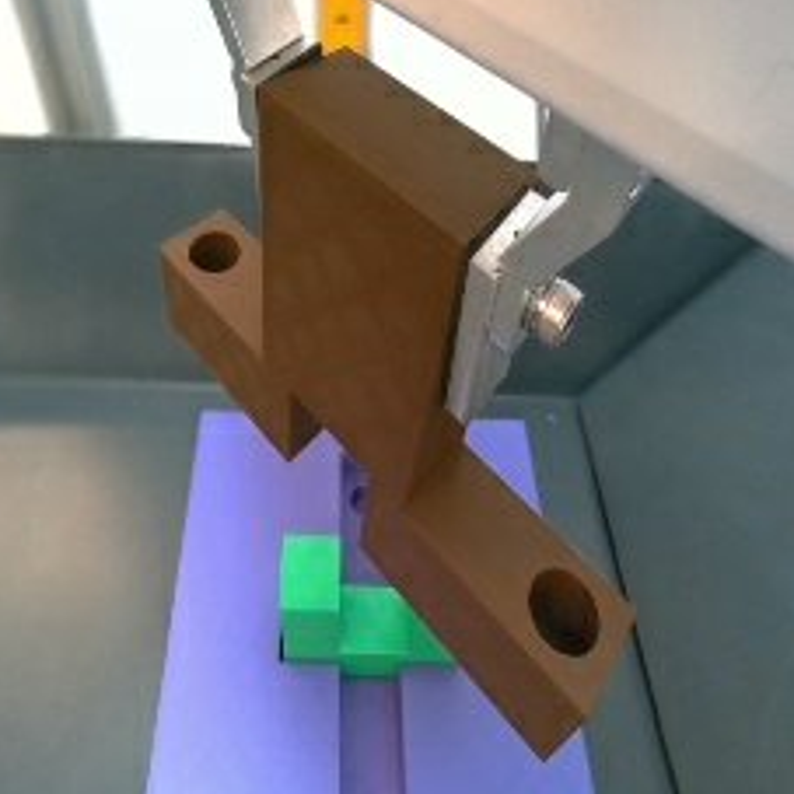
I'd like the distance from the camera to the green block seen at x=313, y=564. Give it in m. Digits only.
0.275
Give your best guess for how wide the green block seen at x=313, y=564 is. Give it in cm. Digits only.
2.9
